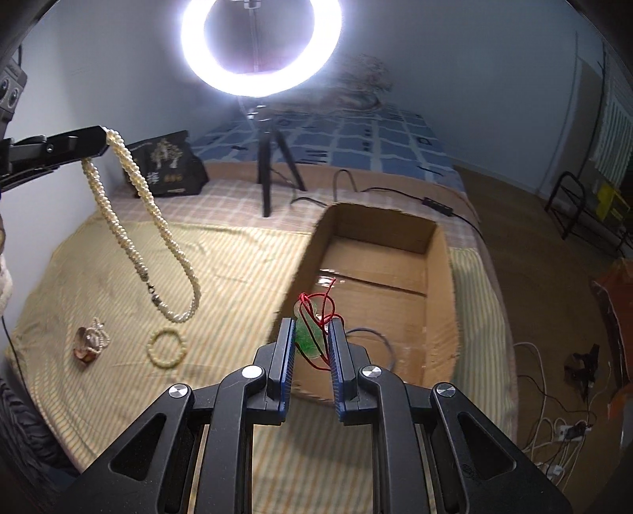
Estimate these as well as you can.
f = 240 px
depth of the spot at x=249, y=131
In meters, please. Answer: 0.837
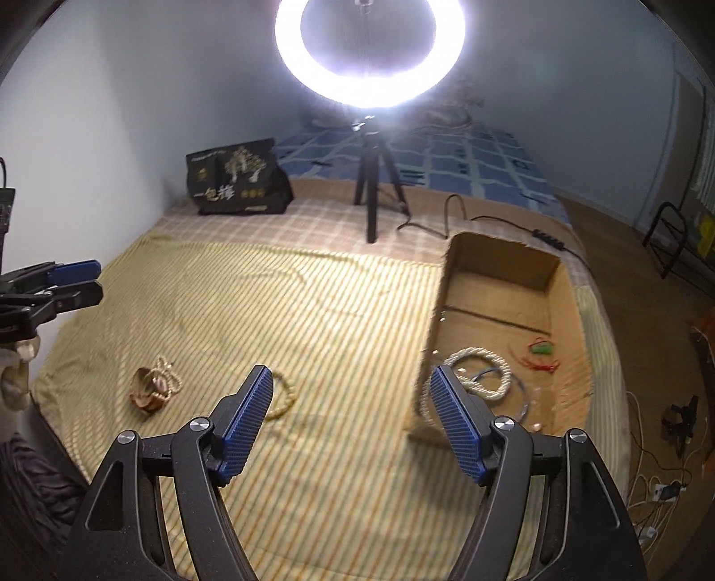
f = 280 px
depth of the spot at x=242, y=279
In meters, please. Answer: 0.390
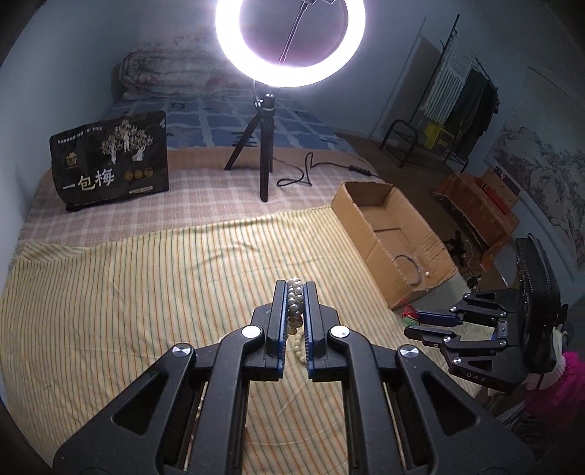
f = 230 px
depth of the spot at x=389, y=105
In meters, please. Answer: 1.858
